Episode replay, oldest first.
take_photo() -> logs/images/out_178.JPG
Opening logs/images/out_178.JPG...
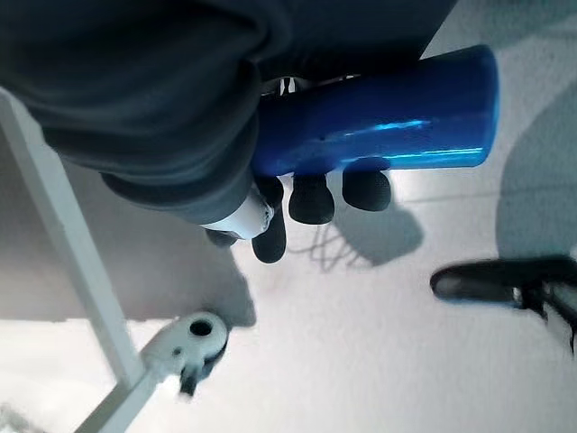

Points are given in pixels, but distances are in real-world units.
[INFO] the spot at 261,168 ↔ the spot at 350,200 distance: 43mm
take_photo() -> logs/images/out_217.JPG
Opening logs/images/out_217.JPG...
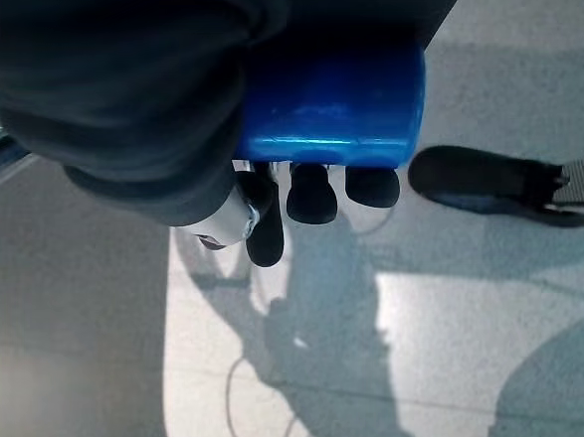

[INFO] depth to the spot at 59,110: 47mm
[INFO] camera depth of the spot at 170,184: 66mm
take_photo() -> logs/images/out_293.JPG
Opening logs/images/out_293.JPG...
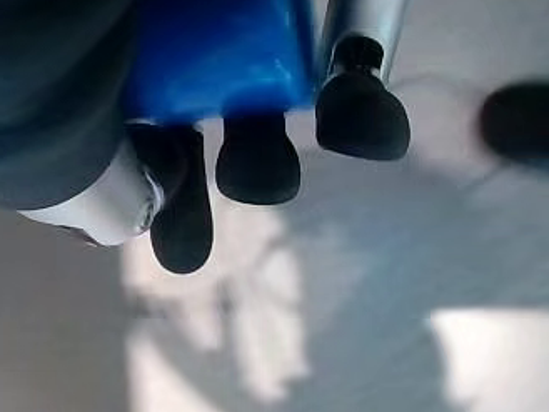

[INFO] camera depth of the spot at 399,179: 413mm
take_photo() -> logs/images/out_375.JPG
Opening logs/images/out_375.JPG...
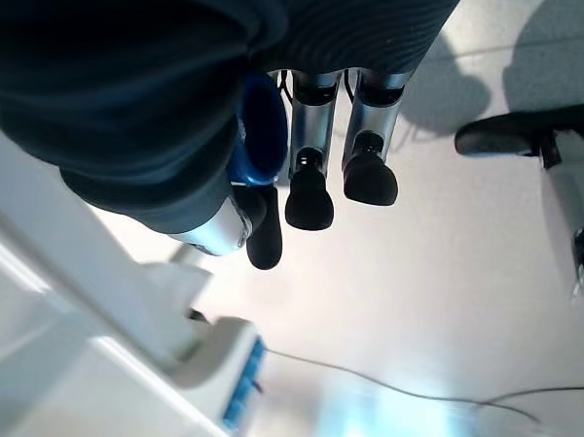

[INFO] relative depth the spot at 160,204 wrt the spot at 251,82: -31mm
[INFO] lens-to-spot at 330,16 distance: 78mm
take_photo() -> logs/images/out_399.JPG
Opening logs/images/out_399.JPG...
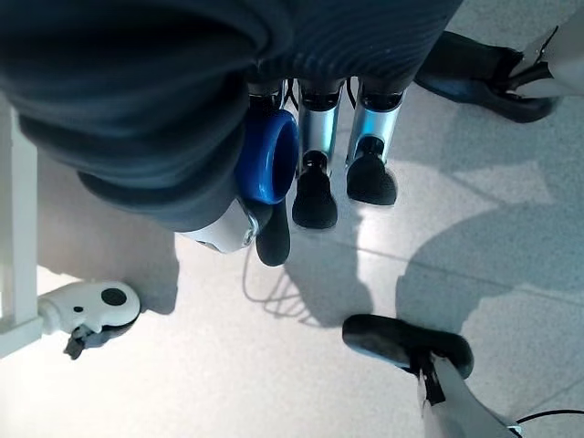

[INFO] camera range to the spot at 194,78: 51mm
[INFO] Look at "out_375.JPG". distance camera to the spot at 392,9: 80mm
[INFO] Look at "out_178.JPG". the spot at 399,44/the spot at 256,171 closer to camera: the spot at 399,44
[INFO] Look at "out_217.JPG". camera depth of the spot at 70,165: 59mm
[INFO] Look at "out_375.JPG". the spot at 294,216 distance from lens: 133mm
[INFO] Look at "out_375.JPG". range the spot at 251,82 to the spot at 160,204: 52mm
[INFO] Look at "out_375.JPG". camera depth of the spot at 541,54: 463mm
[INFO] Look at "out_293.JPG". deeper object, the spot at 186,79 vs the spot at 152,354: the spot at 152,354
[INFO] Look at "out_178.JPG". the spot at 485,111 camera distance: 90mm
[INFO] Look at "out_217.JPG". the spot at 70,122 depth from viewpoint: 50mm
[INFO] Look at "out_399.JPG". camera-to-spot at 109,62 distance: 44mm
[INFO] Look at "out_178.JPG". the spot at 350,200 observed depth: 129mm
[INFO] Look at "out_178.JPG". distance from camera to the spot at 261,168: 122mm
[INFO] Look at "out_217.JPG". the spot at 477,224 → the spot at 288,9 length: 379mm
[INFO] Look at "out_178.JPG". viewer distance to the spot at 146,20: 44mm
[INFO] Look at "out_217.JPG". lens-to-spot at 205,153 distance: 68mm
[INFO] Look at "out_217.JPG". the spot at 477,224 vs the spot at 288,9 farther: the spot at 477,224
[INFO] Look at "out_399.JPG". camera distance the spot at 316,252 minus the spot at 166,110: 413mm
